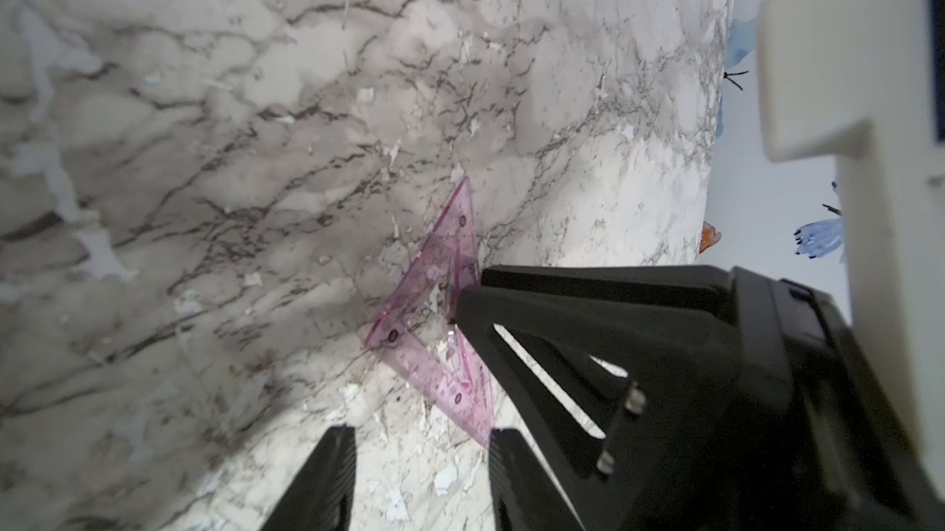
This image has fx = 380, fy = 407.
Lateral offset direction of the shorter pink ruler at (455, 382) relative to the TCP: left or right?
right
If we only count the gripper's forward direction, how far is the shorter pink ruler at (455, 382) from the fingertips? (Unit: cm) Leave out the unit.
5.4
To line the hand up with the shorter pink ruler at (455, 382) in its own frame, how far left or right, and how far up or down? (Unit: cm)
1.5 to the right / 3.8 down
